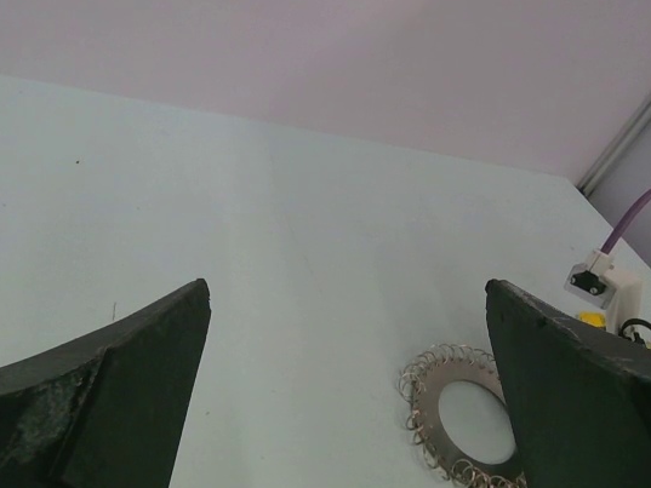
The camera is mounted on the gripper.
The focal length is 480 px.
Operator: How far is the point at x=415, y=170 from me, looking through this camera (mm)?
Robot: 802mm
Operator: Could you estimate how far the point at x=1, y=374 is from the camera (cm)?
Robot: 8.1cm
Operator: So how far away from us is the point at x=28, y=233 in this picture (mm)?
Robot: 452mm
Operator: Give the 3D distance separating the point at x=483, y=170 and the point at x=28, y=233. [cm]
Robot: 73.7cm
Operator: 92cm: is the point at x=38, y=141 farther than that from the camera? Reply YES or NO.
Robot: NO
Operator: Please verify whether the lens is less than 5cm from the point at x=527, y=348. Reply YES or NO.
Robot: NO
